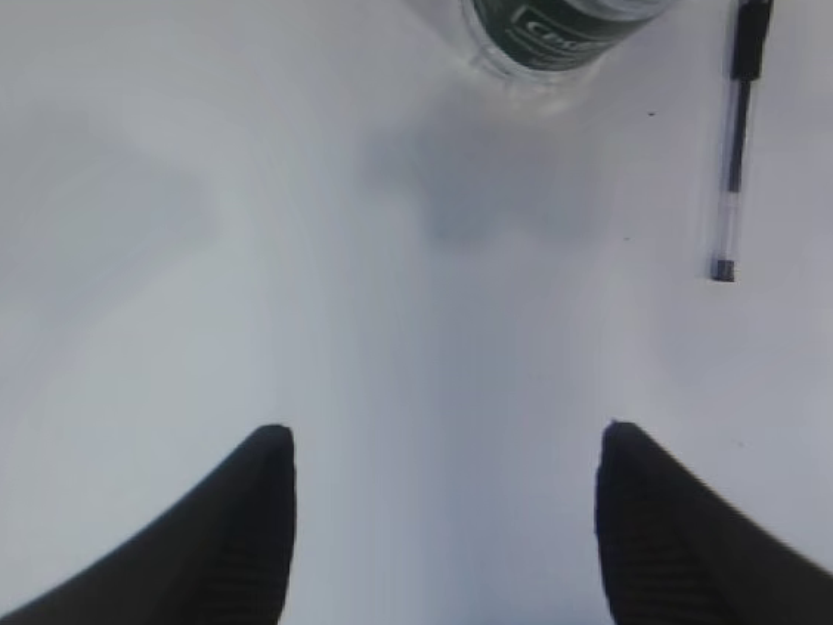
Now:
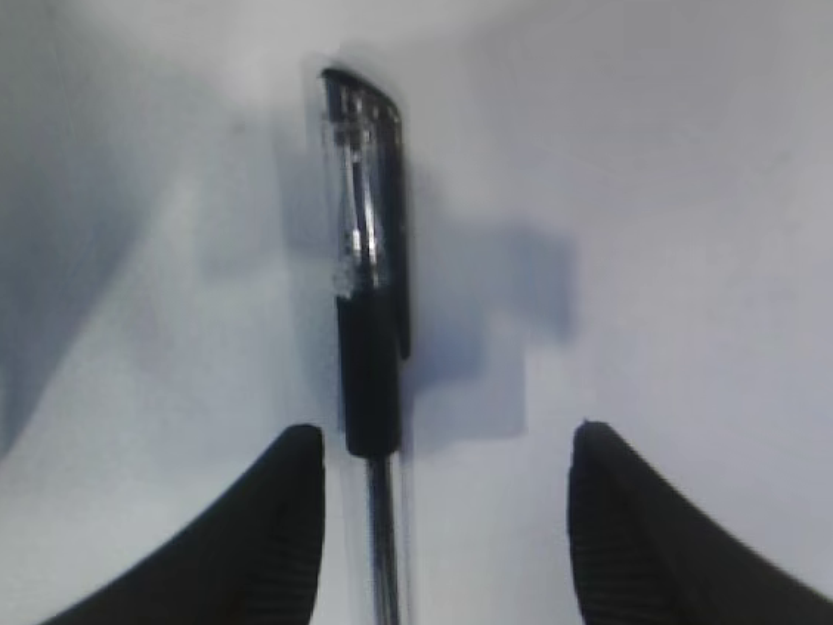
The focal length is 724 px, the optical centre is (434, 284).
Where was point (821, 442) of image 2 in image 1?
out of view
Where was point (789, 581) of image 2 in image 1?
on the gripper
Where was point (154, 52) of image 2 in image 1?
out of view
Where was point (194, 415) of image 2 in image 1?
[668, 52]
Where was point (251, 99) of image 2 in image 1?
out of view
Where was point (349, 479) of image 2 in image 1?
[724, 98]
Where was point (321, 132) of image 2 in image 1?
out of view
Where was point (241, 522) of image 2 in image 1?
on the gripper
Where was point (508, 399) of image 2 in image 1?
[793, 75]
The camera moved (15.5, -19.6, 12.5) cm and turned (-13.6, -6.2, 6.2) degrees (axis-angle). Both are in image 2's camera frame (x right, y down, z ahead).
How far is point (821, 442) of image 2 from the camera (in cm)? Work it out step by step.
In image 1: out of view, so can't triangulate
Depth by eye ≈ 14.6 cm
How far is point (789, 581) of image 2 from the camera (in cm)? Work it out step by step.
In image 1: it moves with the camera, so can't triangulate
Depth by eye ≈ 7.5 cm
